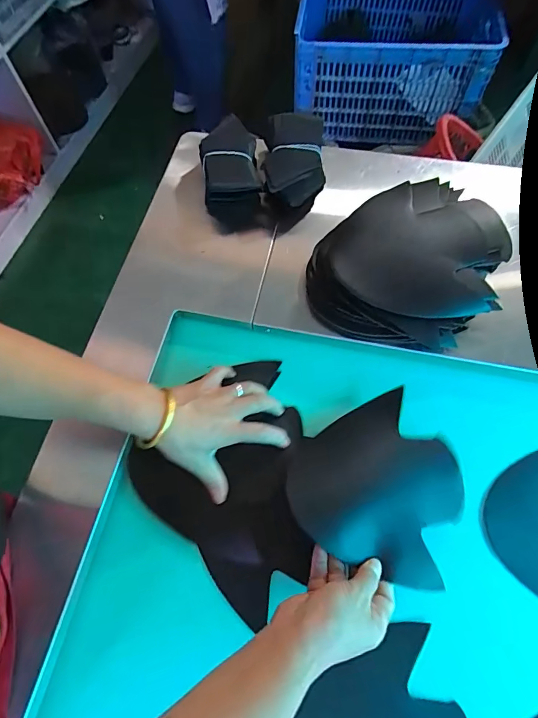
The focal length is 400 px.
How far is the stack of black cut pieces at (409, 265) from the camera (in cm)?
53.3
